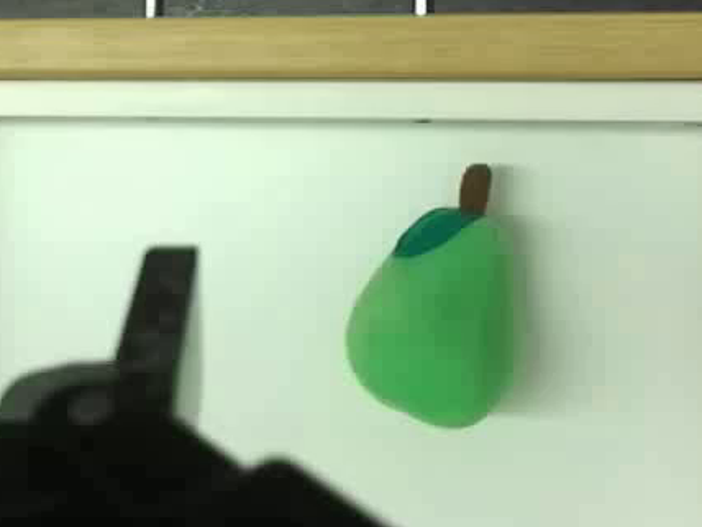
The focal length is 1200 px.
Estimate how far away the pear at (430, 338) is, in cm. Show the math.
Real span ≈ 7.4 cm
Edge pixels: (430, 210), (430, 424)
Span in the image = 424 − 210 = 214 px
Distance from the camera = focal length × real span / span in the image = 1200 × 7.4 / 214 = 41.5 cm
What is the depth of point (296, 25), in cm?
37.5
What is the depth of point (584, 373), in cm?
47.8
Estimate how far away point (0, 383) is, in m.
0.523
